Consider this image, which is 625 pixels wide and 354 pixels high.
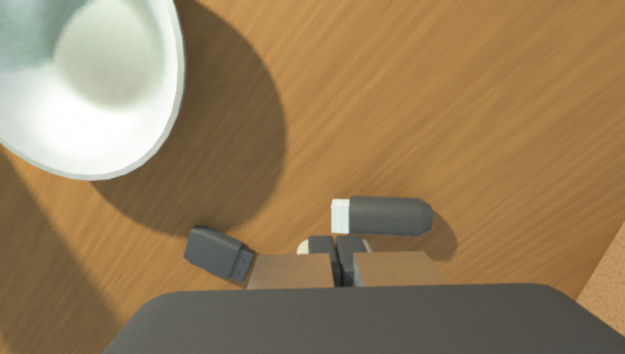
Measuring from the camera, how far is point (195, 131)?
6.66 inches

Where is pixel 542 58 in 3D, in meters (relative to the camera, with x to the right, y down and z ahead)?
(0.100, -0.051, 0.133)

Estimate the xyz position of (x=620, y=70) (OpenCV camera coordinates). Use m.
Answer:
(0.131, -0.045, 0.130)

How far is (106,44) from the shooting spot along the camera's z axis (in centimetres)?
15.6

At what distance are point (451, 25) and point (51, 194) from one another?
252 mm

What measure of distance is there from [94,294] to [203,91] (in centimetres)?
17.7

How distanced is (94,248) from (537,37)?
0.915ft

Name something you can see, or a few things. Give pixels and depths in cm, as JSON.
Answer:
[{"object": "bowl", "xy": [89, 82], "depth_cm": 16.5}, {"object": "plug", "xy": [382, 216], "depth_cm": 15.1}]

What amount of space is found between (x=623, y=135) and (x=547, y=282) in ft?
0.270

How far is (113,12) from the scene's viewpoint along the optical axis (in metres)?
0.150

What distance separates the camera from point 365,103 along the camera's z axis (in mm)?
151

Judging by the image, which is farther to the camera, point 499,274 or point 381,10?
point 499,274

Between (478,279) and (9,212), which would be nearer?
(478,279)

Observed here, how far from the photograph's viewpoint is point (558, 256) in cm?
16.2

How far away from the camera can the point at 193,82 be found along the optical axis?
0.526ft

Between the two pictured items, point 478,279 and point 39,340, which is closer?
point 478,279

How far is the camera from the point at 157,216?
192mm

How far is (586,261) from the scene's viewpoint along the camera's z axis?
0.160 m
